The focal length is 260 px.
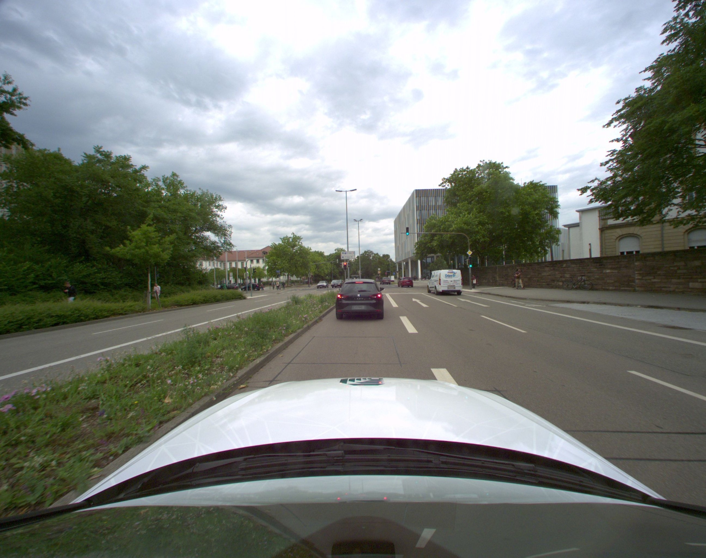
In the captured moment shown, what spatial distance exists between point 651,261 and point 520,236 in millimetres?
20842

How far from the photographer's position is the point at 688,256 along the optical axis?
13.3 m

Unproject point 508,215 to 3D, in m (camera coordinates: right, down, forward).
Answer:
(16.34, -6.70, 28.73)

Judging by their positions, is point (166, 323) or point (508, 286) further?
point (508, 286)

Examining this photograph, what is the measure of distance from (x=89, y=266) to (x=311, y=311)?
19.3 meters

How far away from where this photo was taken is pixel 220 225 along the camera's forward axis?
39756mm

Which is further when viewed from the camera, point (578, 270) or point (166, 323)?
point (578, 270)

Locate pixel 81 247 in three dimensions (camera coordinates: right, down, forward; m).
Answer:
(-20.76, -2.20, 19.82)

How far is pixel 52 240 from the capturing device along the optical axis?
1943 cm

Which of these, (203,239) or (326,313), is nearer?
(326,313)

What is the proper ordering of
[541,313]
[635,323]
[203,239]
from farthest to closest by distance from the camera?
1. [203,239]
2. [541,313]
3. [635,323]

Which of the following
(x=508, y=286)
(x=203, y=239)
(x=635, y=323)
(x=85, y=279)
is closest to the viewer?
(x=635, y=323)

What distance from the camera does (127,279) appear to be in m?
22.3

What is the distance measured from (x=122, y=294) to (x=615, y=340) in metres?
28.1

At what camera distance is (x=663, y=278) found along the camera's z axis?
14.3m

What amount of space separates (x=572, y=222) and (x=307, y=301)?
221 feet

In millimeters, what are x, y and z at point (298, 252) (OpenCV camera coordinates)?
(-13606, -5533, 60795)

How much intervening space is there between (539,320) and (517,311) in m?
2.15

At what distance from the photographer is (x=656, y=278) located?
14661 millimetres

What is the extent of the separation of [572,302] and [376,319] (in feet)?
36.8

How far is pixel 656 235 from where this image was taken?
26497 millimetres

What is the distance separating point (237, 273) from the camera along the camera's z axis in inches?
2602

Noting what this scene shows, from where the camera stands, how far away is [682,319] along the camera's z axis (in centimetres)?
845
